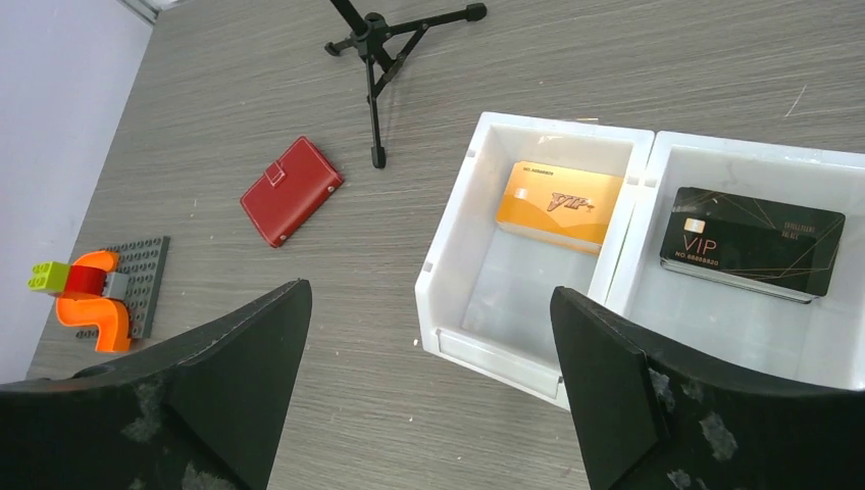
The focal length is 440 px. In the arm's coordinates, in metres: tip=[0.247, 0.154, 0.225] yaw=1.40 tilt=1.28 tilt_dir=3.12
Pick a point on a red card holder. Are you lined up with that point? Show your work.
Red card holder: pixel (298, 183)
Spot straight below the gripper: (540, 356)
Gap right in the picture ~ -0.243 m
Gap up in the picture ~ 0.190 m
Picture right, in the arm's axes = (cos(yaw), sin(yaw)) = (cos(1.40), sin(1.40)) = (0.170, 0.985)
Picture up, in the arm's axes = (-sin(yaw), cos(yaw)) = (-0.985, 0.170)
Move = gap right * picture right + gap up * picture up = -0.243 * (0.170, 0.985) + 0.190 * (-0.985, 0.170) = (-0.228, -0.207) m
New position = tip + move = (0.247, 0.154) + (-0.228, -0.207) = (0.019, -0.053) m
Distance to move = sqrt((-0.228)**2 + (-0.207)**2) = 0.308 m
Lined up (within 0.02 m)? 0.308 >= 0.02, so no
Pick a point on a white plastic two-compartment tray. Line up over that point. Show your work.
White plastic two-compartment tray: pixel (494, 271)
Spot straight below the gripper: (540, 356)
Gap right in the picture ~ -0.042 m
Gap up in the picture ~ 0.076 m
Picture right, in the arm's axes = (cos(yaw), sin(yaw)) = (cos(1.40), sin(1.40)) = (0.170, 0.985)
Picture up, in the arm's axes = (-sin(yaw), cos(yaw)) = (-0.985, 0.170)
Move = gap right * picture right + gap up * picture up = -0.042 * (0.170, 0.985) + 0.076 * (-0.985, 0.170) = (-0.082, -0.028) m
New position = tip + move = (0.247, 0.154) + (-0.082, -0.028) = (0.165, 0.126) m
Distance to move = sqrt((-0.082)**2 + (-0.028)**2) = 0.087 m
Lined up to begin with (within 0.02 m)? 0.087 >= 0.02, so no
